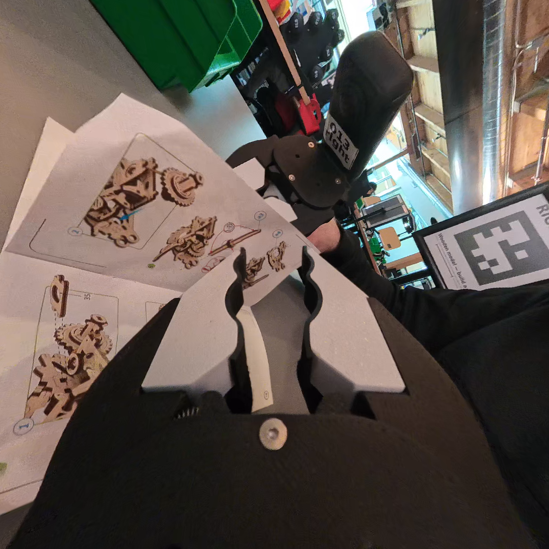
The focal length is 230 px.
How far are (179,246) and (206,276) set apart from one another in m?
0.05

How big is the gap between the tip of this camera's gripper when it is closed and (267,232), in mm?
18

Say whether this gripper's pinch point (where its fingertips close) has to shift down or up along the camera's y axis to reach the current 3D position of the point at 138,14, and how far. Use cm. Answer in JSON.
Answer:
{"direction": "up", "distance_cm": 20.1}

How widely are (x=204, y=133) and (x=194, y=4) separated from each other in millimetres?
110

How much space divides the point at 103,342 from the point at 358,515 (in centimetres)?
12.4

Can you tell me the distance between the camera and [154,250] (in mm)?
134

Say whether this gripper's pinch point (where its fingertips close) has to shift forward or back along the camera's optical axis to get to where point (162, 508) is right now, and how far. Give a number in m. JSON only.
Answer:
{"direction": "back", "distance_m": 0.112}

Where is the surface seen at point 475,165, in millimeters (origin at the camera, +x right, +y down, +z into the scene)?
(3355, -1822, 3836)

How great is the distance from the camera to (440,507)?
0.04 metres

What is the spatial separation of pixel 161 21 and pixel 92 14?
0.180 ft

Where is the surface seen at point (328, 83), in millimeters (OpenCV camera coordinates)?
(518, -1835, 2215)

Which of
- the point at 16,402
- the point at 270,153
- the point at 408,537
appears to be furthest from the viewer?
the point at 270,153

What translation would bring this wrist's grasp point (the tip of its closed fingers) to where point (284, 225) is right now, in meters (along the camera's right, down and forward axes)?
(0.007, -0.018, 0.006)

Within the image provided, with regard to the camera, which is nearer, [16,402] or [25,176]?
[16,402]

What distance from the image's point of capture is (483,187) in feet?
12.77

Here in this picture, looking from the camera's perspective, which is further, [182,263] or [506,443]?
[506,443]

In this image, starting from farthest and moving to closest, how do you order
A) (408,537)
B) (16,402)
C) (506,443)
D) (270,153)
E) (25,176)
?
(506,443) > (270,153) > (25,176) > (16,402) > (408,537)

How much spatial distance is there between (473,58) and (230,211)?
466.1 centimetres

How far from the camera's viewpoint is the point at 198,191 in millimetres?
126

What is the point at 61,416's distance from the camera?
92mm

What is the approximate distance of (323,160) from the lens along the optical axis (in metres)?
0.20

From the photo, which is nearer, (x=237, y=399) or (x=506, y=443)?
(x=237, y=399)

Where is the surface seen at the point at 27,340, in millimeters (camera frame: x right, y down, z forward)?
(-99, 26, 92)

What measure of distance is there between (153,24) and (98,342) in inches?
10.21

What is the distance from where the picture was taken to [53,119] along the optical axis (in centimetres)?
13.2

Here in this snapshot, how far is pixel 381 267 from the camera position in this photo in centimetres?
294.2

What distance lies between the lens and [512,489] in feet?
0.69
